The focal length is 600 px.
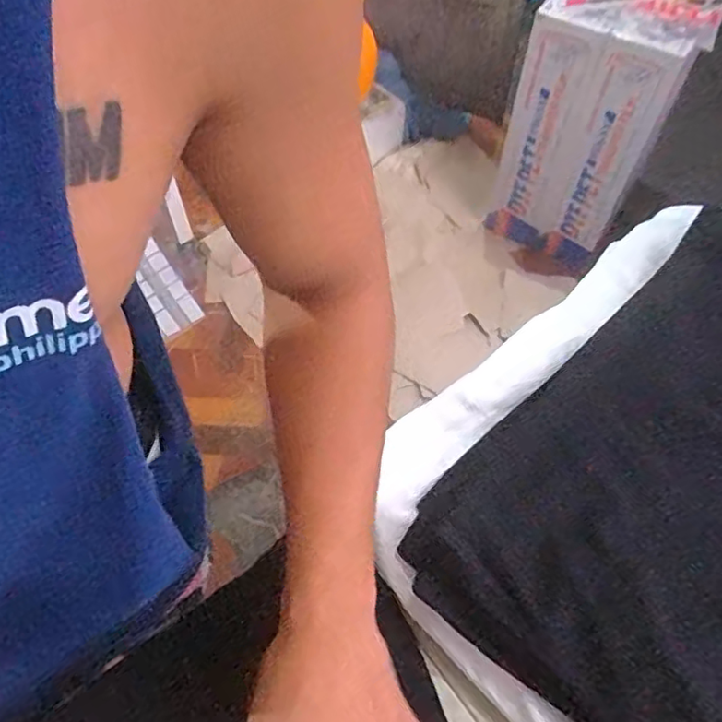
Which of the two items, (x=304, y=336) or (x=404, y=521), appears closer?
(x=304, y=336)

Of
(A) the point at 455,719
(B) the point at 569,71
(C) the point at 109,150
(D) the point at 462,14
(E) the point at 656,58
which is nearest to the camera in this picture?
(C) the point at 109,150

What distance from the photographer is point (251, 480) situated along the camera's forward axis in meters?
1.346

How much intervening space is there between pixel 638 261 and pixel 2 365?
0.611 meters

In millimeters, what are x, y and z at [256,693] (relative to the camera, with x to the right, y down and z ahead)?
(-61, 193, 361)

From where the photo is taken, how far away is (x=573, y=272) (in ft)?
5.691

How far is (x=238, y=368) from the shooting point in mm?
1498

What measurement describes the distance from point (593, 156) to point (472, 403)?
1235mm

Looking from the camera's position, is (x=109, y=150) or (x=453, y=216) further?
(x=453, y=216)

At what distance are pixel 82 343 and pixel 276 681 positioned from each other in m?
0.242

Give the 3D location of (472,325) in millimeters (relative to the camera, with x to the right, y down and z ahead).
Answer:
(306, -97, 1640)

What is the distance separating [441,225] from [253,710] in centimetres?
168.0

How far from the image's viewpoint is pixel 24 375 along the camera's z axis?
8.28 inches

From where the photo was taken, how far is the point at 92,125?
171mm

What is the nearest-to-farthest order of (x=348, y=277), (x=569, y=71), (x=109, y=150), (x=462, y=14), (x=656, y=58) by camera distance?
(x=109, y=150) → (x=348, y=277) → (x=656, y=58) → (x=569, y=71) → (x=462, y=14)

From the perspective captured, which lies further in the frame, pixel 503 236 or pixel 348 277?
pixel 503 236

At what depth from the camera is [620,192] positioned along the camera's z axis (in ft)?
5.143

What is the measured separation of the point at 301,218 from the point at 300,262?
0.097 feet

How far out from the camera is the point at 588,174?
1.537 metres

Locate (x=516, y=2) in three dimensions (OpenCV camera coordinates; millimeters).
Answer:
(473, -1088, 1752)

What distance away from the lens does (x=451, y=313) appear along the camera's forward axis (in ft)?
5.362

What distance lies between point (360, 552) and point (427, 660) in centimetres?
12.1

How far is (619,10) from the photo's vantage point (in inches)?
50.42
